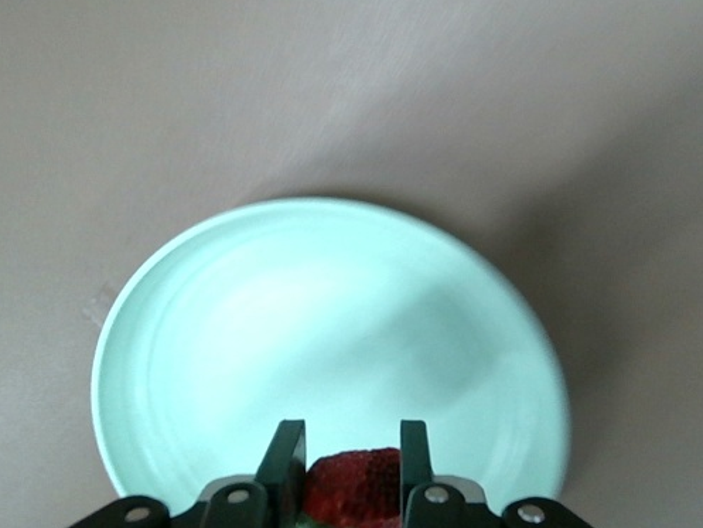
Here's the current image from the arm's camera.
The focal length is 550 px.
From where this photo was taken, how far away is the strawberry at <355, 487>, in meters? Format: JSON
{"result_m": 0.150}
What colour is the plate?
The plate is pale turquoise.
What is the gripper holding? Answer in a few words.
A red strawberry
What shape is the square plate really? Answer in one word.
Round
